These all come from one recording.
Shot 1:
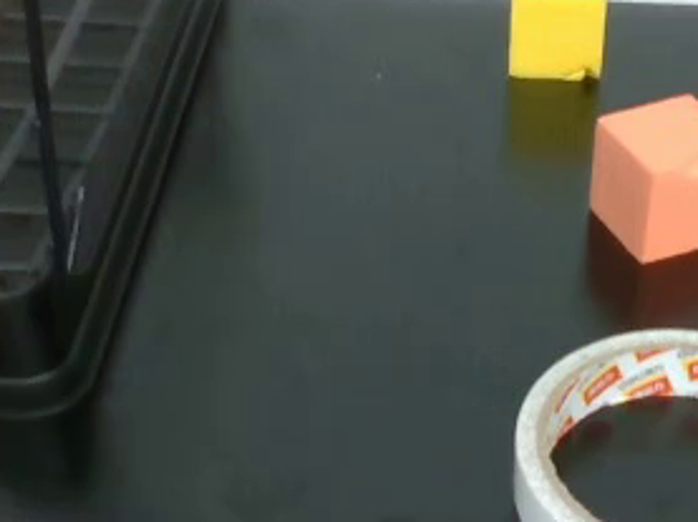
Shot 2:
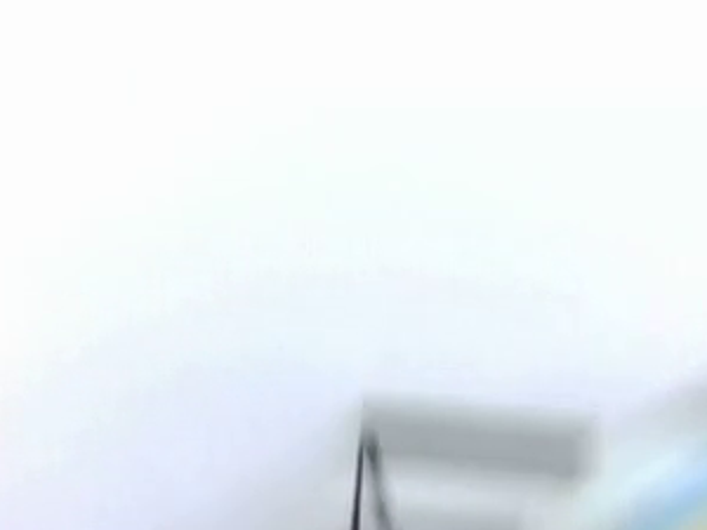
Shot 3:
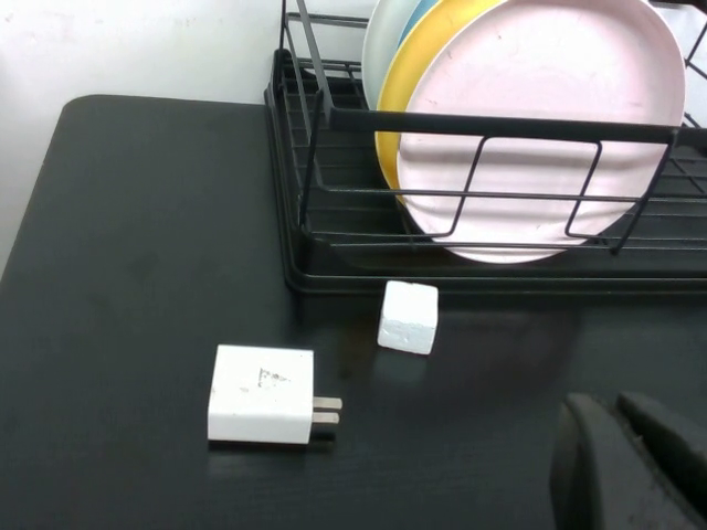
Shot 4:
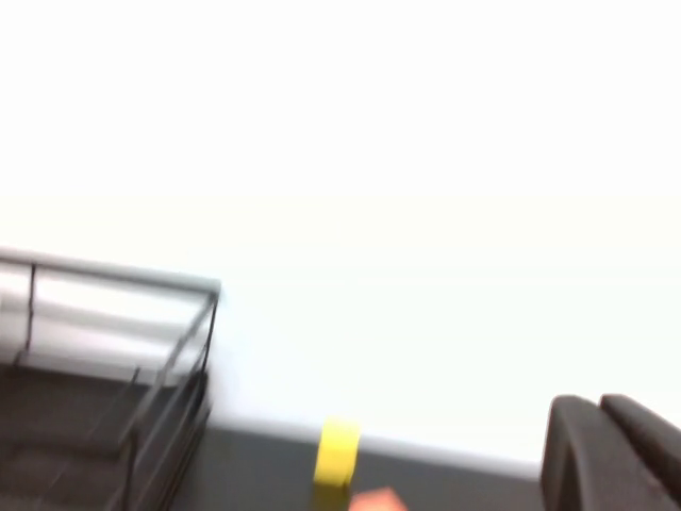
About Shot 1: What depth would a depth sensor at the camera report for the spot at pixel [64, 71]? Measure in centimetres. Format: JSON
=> {"estimate_cm": 57.2}
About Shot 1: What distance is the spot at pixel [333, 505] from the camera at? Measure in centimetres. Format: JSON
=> {"estimate_cm": 40.9}
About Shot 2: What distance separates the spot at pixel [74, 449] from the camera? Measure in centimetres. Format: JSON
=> {"estimate_cm": 67.3}
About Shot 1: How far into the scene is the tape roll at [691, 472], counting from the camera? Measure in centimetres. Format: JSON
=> {"estimate_cm": 41.7}
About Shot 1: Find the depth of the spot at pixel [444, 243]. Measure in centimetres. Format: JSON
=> {"estimate_cm": 50.2}
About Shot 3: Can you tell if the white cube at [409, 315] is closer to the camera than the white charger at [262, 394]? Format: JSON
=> {"estimate": false}
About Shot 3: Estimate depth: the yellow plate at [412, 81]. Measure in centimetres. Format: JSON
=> {"estimate_cm": 43.6}
